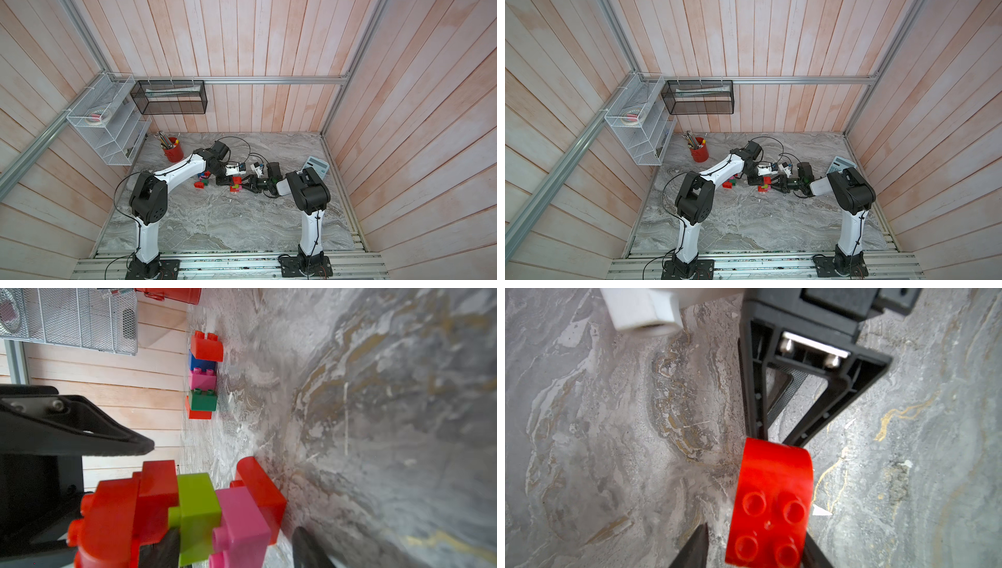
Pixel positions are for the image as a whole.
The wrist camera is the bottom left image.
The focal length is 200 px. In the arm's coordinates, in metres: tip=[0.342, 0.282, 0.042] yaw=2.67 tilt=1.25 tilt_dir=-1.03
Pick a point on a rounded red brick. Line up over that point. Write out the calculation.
Rounded red brick: pixel (105, 528)
Spot straight below the gripper: (239, 539)
Error right in the image ~ -0.010 m
Error up in the image ~ 0.009 m
Image right, in the arm's axes = (cos(yaw), sin(yaw)) = (cos(2.67), sin(2.67)) = (-0.891, 0.454)
Image up, in the arm's axes = (-sin(yaw), cos(yaw)) = (-0.454, -0.891)
Move = error right * image right + error up * image up = -0.010 * (-0.891, 0.454) + 0.009 * (-0.454, -0.891) = (0.005, -0.013) m
Goal = tip + move = (0.342, 0.282) + (0.005, -0.013) = (0.347, 0.269) m
Length of the move = sqrt(0.005**2 + (-0.013)**2) = 0.014 m
Lined up to begin with (within 0.02 m)? 0.014 < 0.02, so yes
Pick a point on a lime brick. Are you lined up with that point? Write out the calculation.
Lime brick: pixel (199, 512)
Spot straight below the gripper: (239, 539)
Error right in the image ~ -0.002 m
Error up in the image ~ 0.013 m
Image right, in the arm's axes = (cos(yaw), sin(yaw)) = (cos(2.67), sin(2.67)) = (-0.891, 0.454)
Image up, in the arm's axes = (-sin(yaw), cos(yaw)) = (-0.454, -0.891)
Move = error right * image right + error up * image up = -0.002 * (-0.891, 0.454) + 0.013 * (-0.454, -0.891) = (-0.004, -0.012) m
Goal = tip + move = (0.342, 0.282) + (-0.004, -0.012) = (0.338, 0.270) m
Length of the move = sqrt((-0.004)**2 + (-0.012)**2) = 0.013 m
Lined up (within 0.02 m)? 0.013 < 0.02, so yes
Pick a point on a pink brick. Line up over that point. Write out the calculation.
Pink brick: pixel (241, 533)
Spot straight below the gripper: (239, 539)
Error right in the image ~ 0.008 m
Error up in the image ~ 0.006 m
Image right, in the arm's axes = (cos(yaw), sin(yaw)) = (cos(2.67), sin(2.67)) = (-0.891, 0.454)
Image up, in the arm's axes = (-sin(yaw), cos(yaw)) = (-0.454, -0.891)
Move = error right * image right + error up * image up = 0.008 * (-0.891, 0.454) + 0.006 * (-0.454, -0.891) = (-0.010, -0.002) m
Goal = tip + move = (0.342, 0.282) + (-0.010, -0.002) = (0.332, 0.280) m
Length of the move = sqrt((-0.010)**2 + (-0.002)**2) = 0.010 m
Lined up to begin with (within 0.02 m)? 0.010 < 0.02, so yes
